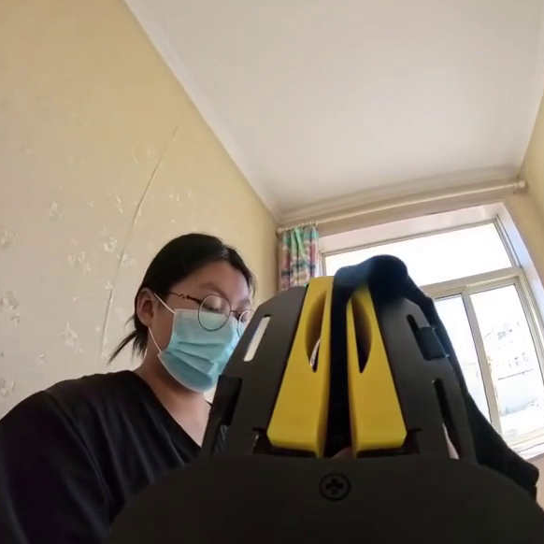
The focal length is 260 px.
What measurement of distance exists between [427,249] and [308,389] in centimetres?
249.3

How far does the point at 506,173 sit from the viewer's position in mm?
1725

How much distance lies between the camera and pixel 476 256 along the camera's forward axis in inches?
72.21

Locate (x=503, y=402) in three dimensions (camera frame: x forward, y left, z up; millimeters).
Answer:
(1239, -1629, -968)

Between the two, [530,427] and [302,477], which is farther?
[530,427]

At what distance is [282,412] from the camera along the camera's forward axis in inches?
2.51

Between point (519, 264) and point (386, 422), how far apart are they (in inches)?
98.50

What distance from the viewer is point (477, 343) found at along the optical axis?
1.53 meters

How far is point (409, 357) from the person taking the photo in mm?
69

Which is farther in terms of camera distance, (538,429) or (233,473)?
(538,429)

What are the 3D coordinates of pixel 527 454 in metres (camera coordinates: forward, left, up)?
(0.853, -1.555, -1.201)

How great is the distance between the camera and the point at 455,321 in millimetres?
1698

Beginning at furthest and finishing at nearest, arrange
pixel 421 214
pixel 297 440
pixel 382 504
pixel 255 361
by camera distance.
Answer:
pixel 421 214, pixel 255 361, pixel 297 440, pixel 382 504

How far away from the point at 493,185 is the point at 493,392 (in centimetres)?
181.4

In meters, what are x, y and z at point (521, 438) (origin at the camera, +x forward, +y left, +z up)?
(1.020, -1.674, -1.202)

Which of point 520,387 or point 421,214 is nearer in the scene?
point 520,387

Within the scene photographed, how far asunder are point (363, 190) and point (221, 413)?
255.7cm

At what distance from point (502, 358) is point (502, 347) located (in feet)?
0.30

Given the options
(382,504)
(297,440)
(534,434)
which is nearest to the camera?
(382,504)

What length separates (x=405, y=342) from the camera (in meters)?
0.07

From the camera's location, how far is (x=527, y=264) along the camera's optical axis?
141.0 centimetres

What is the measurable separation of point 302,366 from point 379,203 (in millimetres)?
2485

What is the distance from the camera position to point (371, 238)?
237.0 centimetres
